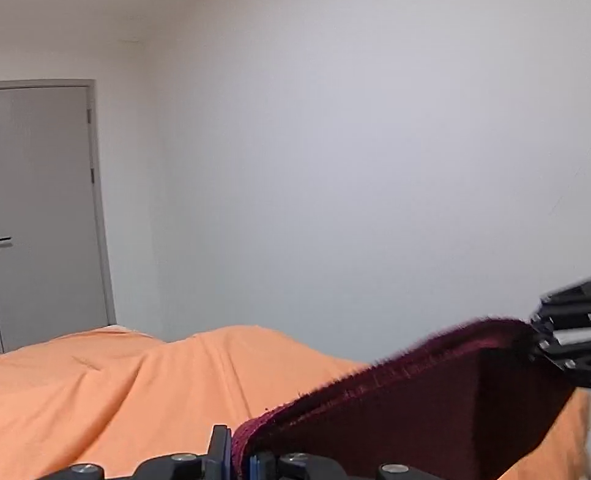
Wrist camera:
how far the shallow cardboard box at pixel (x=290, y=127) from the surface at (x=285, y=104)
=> This image doesn't seem to have a shallow cardboard box in it.
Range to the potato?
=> The camera can't see the potato from here.
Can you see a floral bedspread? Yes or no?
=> No
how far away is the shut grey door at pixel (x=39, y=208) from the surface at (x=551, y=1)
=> Around 3.07 meters.
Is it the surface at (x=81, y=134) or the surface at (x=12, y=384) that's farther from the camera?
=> That would be the surface at (x=81, y=134).
